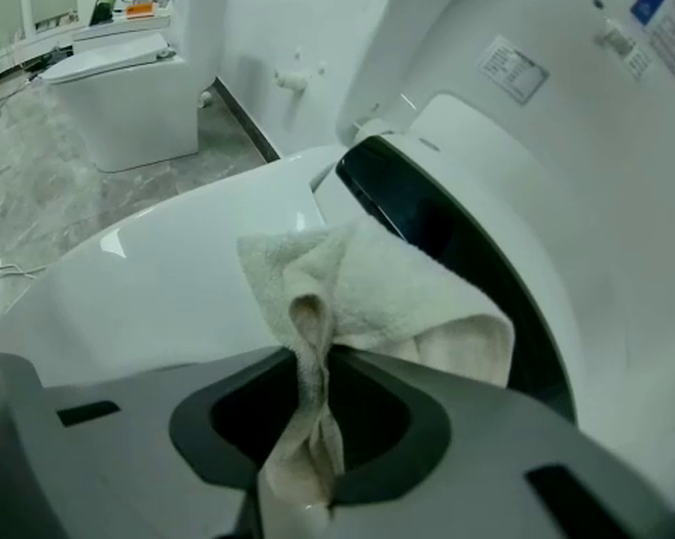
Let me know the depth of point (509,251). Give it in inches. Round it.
It's roughly 4 inches from the lens.
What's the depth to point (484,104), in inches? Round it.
Roughly 5 inches.
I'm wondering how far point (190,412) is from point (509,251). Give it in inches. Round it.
Estimated: 7 inches.
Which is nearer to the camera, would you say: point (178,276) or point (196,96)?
Pretty sure it's point (178,276).
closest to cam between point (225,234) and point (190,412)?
The nearer one is point (190,412).
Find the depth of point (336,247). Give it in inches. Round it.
Estimated at 4 inches.
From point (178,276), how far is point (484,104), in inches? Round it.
That's roughly 10 inches.
